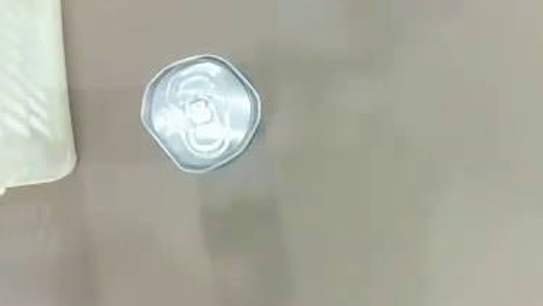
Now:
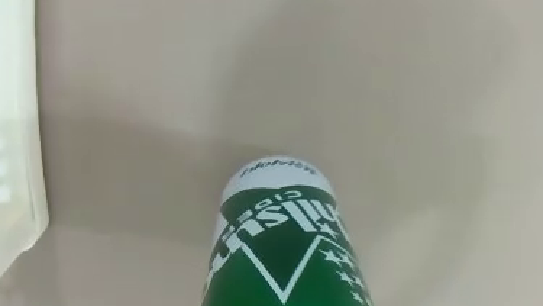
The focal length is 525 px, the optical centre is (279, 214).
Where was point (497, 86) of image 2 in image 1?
[349, 17]
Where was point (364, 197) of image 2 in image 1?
[279, 105]
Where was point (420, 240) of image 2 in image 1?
[326, 129]
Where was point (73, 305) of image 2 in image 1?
[95, 224]
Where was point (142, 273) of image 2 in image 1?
[142, 187]
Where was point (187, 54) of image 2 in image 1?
[155, 36]
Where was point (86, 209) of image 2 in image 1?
[101, 146]
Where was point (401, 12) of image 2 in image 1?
out of view
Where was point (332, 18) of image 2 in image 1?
out of view
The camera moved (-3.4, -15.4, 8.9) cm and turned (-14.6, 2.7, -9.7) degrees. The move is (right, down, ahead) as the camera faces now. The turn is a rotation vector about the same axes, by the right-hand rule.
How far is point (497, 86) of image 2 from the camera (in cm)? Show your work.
Same point in image 1: (349, 17)
Lens distortion: too large to triangulate
Depth ~ 21.7 cm
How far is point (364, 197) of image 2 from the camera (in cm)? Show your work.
Same point in image 1: (279, 105)
Lens distortion: small
With the camera's turn undone = (279, 105) rotated by (14.6, -2.7, 9.7) degrees = (285, -46)
Disparity in y = -46 - 197 = -243 px
Pixels from centre = -46 - 214 = -260 px
Depth = (focal length * move down - pixels from centre * move ahead) / disparity = (525 * (-15.4) - (-260) * 8.9) / (-243) = (-8085 - (-2314)) / (-243) = -5771 / (-243) = 23.7 cm
